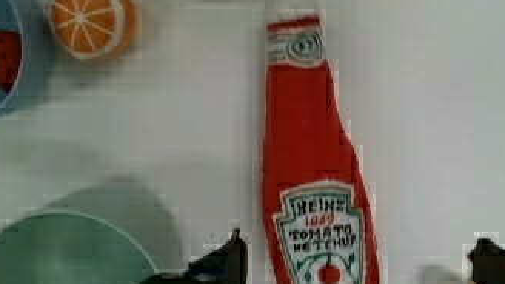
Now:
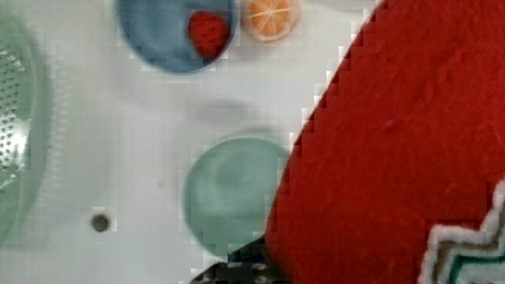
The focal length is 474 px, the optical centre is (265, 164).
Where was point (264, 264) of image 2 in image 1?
on the gripper
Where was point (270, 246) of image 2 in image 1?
on the gripper
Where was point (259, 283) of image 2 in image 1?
on the gripper
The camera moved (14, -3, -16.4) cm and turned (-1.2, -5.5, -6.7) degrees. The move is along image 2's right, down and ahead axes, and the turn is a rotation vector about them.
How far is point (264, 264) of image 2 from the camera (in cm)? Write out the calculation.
Match in image 1: it moves with the camera, so can't triangulate
Depth by eye ≈ 13.0 cm
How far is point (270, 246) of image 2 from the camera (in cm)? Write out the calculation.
Match in image 1: it moves with the camera, so can't triangulate
Depth by eye ≈ 13.7 cm
